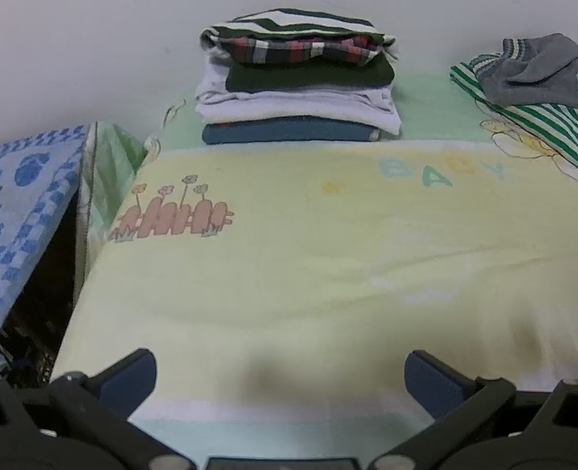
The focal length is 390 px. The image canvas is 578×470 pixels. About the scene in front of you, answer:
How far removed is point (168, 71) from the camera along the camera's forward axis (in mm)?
623

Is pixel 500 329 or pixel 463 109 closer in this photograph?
pixel 500 329

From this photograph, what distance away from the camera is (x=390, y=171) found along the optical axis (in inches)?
16.74

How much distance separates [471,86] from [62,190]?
0.657 meters

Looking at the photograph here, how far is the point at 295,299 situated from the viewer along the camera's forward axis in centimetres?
30.3

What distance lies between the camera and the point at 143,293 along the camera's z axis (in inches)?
12.32

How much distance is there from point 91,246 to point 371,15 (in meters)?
0.574

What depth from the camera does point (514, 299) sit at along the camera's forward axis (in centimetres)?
29.1

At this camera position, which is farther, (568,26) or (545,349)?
(568,26)

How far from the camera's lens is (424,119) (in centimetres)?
51.6

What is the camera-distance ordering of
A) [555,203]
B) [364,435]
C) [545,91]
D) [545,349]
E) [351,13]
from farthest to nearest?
[351,13] → [545,91] → [555,203] → [545,349] → [364,435]

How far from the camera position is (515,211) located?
37.3 cm

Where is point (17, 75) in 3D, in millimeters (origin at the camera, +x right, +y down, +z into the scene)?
(-542, -334, 583)

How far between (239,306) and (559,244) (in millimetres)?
332

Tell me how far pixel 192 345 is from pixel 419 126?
41.5cm

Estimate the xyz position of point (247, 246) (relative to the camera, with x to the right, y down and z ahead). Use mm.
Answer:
(-37, 10, 347)

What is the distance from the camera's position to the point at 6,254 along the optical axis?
38.2cm

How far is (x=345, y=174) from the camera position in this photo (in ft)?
1.386

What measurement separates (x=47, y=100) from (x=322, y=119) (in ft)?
1.886

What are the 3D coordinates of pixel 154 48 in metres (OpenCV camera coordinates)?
(-0.234, -0.332, 0.591)

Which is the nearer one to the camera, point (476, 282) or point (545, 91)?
point (476, 282)

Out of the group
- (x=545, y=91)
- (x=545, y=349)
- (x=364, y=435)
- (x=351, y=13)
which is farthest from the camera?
(x=351, y=13)

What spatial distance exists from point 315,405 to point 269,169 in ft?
0.895
